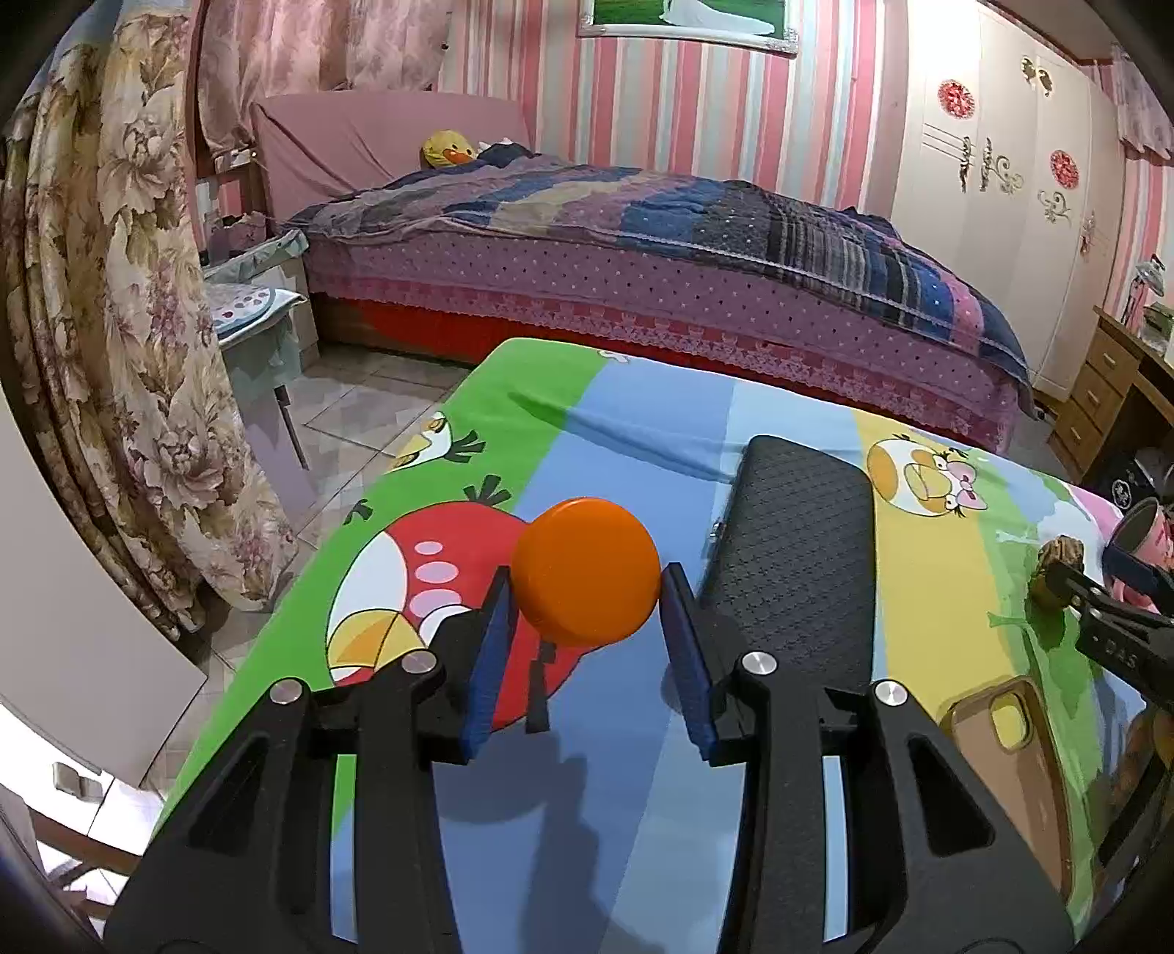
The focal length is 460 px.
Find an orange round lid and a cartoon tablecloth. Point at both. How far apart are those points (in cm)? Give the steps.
Orange round lid: pixel (585, 582), depth ≈ 10.7 cm
Cartoon tablecloth: pixel (646, 456), depth ≈ 25.2 cm
Offset in the image plane ≈ 4.8 cm
Depth offset = 25.2 − 10.7 = 14.5 cm
Distance = √(offset in the image plane² + depth offset²) = √(4.8² + 14.5²) = 15.3 cm
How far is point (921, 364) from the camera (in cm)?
76.7
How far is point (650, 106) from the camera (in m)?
2.107
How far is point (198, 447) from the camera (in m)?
0.420
